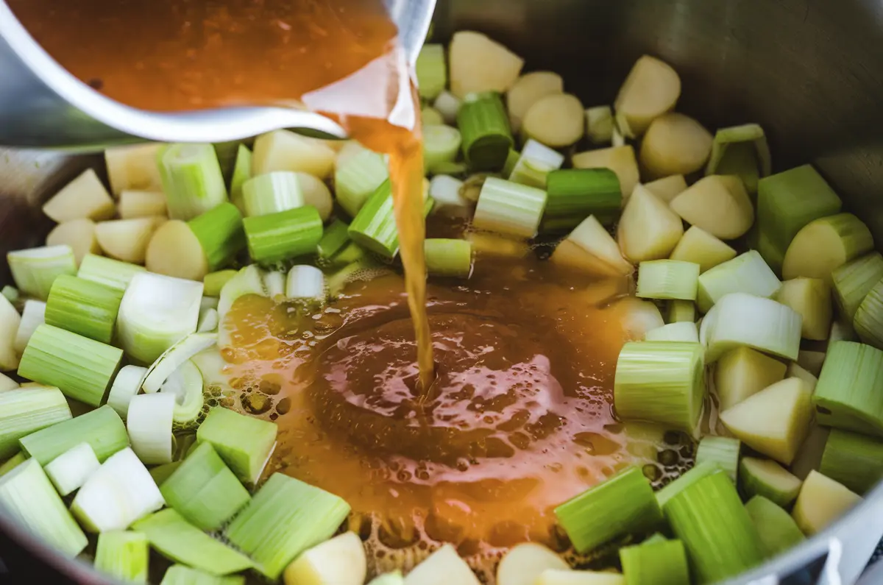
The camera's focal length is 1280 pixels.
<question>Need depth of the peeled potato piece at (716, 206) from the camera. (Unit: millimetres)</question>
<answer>417</answer>
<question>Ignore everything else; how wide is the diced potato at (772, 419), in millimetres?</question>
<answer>21</answer>
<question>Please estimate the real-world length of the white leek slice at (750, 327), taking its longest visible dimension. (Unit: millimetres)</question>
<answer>28</answer>
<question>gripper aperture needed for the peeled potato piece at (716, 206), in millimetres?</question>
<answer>26</answer>
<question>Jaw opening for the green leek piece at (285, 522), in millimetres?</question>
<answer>22</answer>
